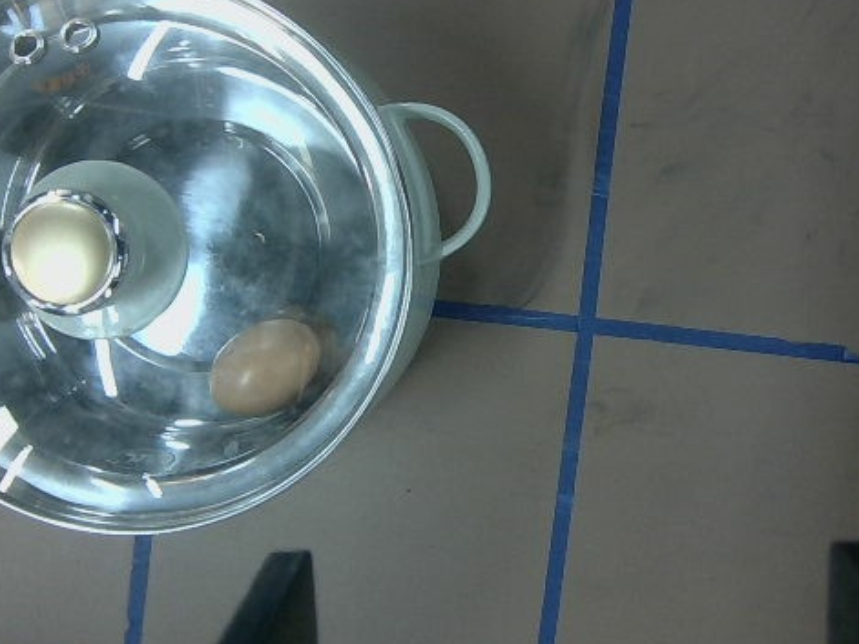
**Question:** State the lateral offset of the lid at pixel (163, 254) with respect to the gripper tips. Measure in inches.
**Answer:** left: 5.6 in

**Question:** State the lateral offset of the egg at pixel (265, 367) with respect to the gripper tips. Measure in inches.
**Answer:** left: 5.0 in

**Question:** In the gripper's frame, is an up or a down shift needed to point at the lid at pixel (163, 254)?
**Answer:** up

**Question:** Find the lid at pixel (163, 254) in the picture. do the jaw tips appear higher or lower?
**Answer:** lower

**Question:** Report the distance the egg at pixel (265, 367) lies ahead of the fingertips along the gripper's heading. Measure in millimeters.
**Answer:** around 245 mm

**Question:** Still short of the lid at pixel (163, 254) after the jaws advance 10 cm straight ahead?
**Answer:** yes

